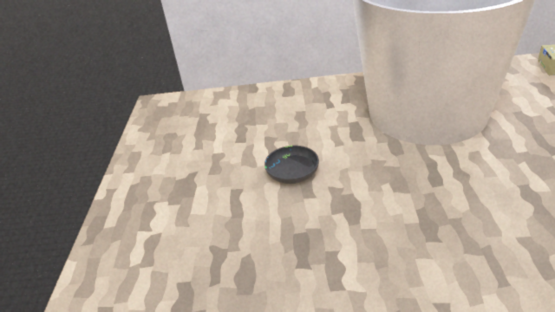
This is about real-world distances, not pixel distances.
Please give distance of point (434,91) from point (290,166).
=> 7.9in.
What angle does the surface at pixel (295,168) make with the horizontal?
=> 0 deg.
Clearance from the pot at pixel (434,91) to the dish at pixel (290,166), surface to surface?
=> 4.3in.
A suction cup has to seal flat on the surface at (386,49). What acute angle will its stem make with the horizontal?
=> 8 deg.
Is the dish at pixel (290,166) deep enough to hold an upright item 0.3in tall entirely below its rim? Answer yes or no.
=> Yes.
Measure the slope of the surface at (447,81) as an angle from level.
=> 82 deg.
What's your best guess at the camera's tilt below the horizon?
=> 37 deg.
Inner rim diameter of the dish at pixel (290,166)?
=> 2.6in.
